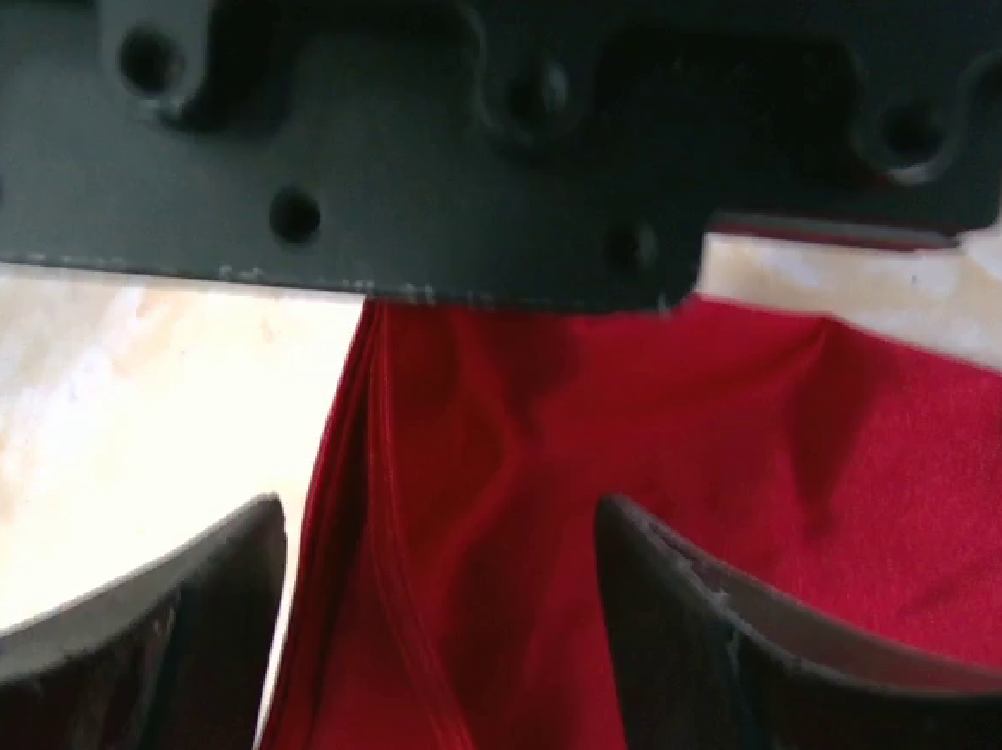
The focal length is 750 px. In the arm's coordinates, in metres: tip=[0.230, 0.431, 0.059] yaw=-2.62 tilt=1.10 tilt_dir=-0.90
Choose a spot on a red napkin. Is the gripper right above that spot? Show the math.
Red napkin: pixel (954, 499)
Where the gripper would land: (483, 530)
Offset right in the image ≈ 0.104 m
Offset up in the image ≈ 0.004 m
Image right, in the arm's axes = (cos(yaw), sin(yaw)) = (cos(-2.62), sin(-2.62)) = (-0.867, -0.498)
Image up, in the arm's axes = (-sin(yaw), cos(yaw)) = (0.498, -0.867)
Move = offset right × image right + offset up × image up = 0.104 × (-0.867, -0.498) + 0.004 × (0.498, -0.867) = (-0.088, -0.055) m
Goal = tip + move = (0.230, 0.431) + (-0.088, -0.055) = (0.142, 0.376) m
Distance to move = √((-0.088)² + (-0.055)²) = 0.104 m
Lined up (within 0.02 m)? 0.104 ≥ 0.02, so no
